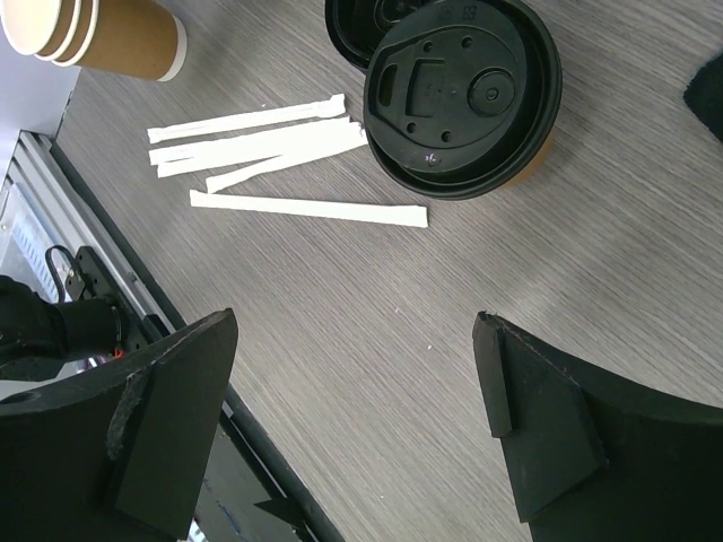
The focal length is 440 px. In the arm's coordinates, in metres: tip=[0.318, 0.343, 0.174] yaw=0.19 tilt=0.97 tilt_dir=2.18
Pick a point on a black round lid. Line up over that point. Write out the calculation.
Black round lid: at (465, 78)
Going straight down, the gripper lands at: (482, 296)
Offset right in the picture ≈ 0.021 m (as if seen from straight overhead; perspective puts the point's pixel left of the landing spot)
Offset up in the picture ≈ 0.096 m
Picture right, in the arm's axes = (cos(yaw), sin(yaw)) = (cos(0.19), sin(0.19)) = (0.982, 0.189)
Picture up, in the arm's axes = (-sin(yaw), cos(yaw)) = (-0.189, 0.982)
Move = offset right × picture right + offset up × picture up = 0.021 × (0.982, 0.189) + 0.096 × (-0.189, 0.982) = (0.002, 0.098) m
Target = tip + move = (0.318, 0.343) + (0.002, 0.098) = (0.320, 0.441) m
Length of the move = √(0.002² + 0.098²) = 0.098 m
Lined up before moving (within 0.02 m)? 0.098 ≥ 0.02, so no
